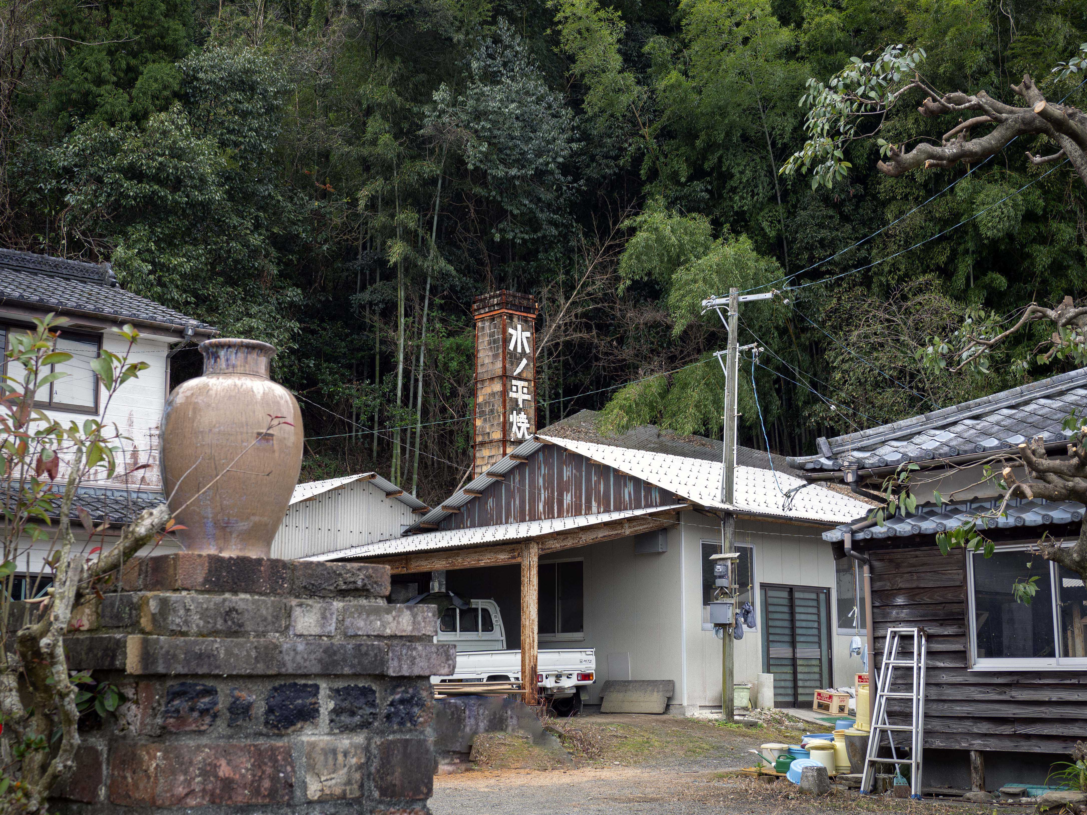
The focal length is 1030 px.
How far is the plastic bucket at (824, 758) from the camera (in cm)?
1005.5
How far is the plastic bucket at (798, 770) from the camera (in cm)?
954.7
